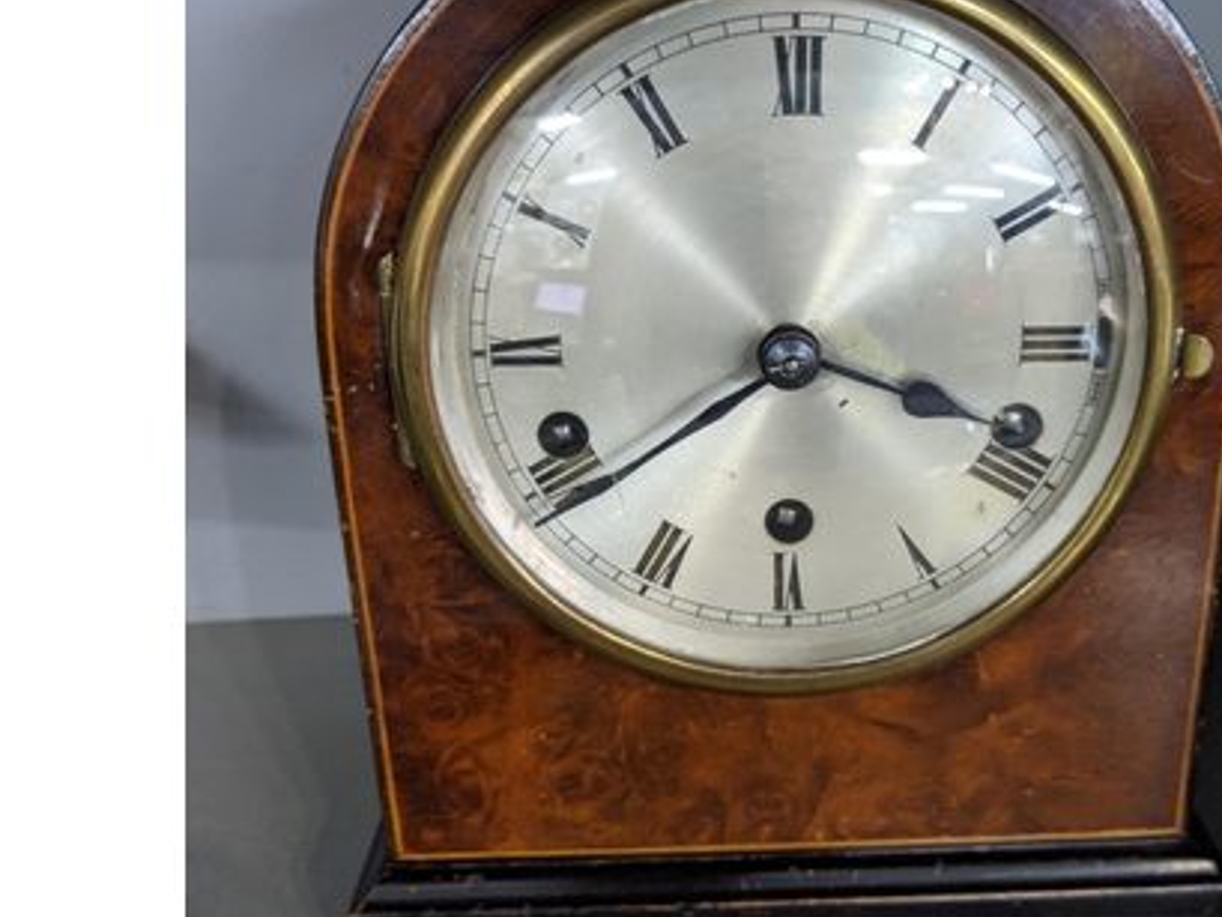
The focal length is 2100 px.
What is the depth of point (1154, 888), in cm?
54.0
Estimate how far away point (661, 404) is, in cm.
51.1
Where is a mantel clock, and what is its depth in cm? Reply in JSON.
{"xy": [784, 434], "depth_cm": 51.4}
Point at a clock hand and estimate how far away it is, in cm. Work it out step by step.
Position in the image: (658, 449)
Edges: (536, 524), (766, 377)
Size in the image = sqrt((766 - 536)^2 + (524 - 377)^2) = 273 px
Actual size ≈ 6.7 cm
Depth = focal length * actual size / size in the image = 2100 * 6.7 / 273 = 51.5 cm
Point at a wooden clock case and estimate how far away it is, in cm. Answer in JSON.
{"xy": [784, 787], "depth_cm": 53.8}
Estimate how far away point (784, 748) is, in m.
0.535
